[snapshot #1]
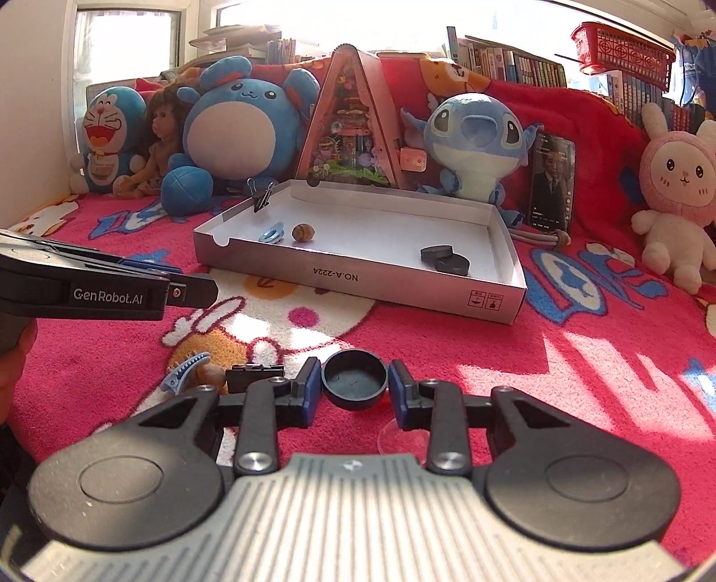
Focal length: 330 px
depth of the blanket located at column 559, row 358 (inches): 8
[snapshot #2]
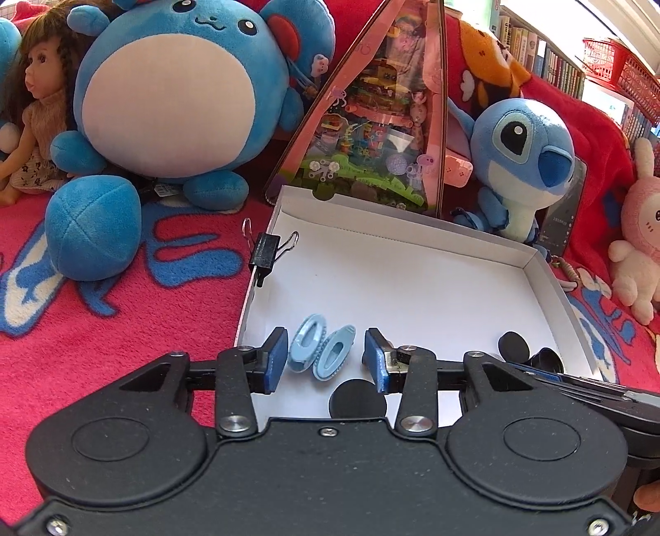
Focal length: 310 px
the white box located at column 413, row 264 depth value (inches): 11
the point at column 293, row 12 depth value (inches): 8
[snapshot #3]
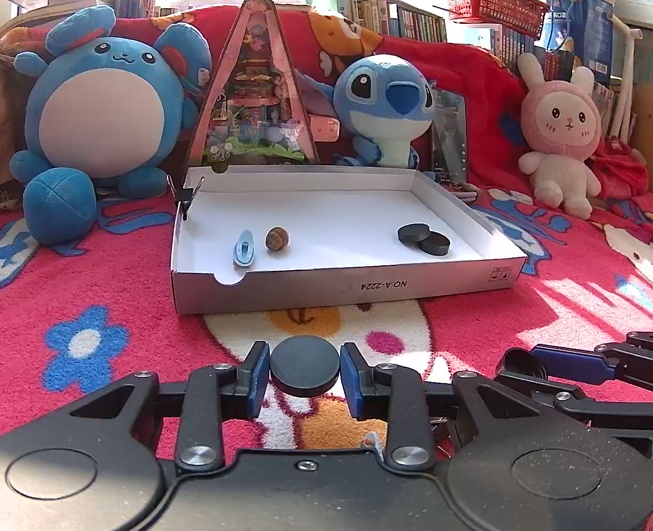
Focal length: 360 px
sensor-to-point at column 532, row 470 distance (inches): 2
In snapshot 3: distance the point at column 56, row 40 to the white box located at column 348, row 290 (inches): 16
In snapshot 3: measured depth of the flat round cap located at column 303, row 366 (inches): 5
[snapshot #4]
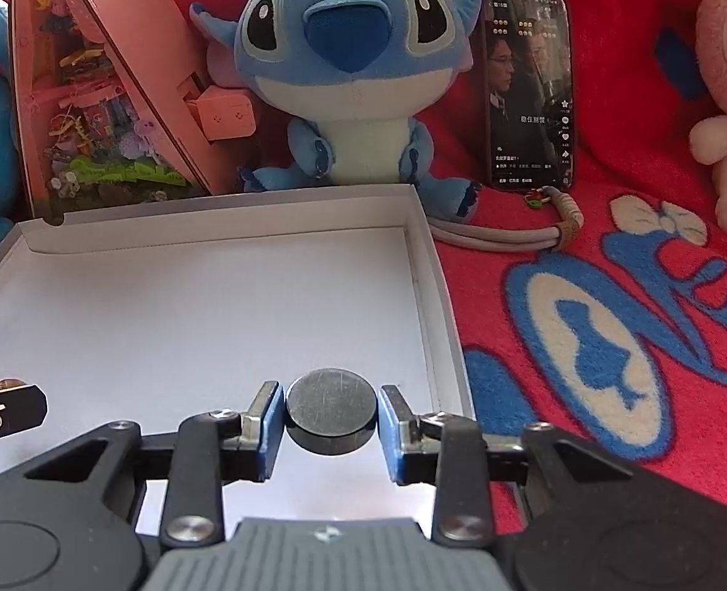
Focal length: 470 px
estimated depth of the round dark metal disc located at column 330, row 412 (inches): 5
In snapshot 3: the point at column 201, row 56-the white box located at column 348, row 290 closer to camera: white box located at column 348, row 290
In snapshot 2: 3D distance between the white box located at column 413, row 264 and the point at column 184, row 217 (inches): 8
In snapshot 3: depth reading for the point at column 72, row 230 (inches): 11
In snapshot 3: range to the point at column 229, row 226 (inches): 13
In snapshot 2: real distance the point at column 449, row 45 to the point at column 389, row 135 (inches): 7
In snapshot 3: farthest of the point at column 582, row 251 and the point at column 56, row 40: point at column 582, row 251
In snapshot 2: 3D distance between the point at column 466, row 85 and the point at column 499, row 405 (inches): 15
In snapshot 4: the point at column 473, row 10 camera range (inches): 12
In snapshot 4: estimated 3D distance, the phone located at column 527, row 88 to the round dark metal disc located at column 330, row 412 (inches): 12
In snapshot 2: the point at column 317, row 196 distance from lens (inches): 11
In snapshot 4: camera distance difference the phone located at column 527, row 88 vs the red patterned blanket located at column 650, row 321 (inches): 3
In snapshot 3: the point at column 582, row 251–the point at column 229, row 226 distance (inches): 18
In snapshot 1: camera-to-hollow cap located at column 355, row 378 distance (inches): 6
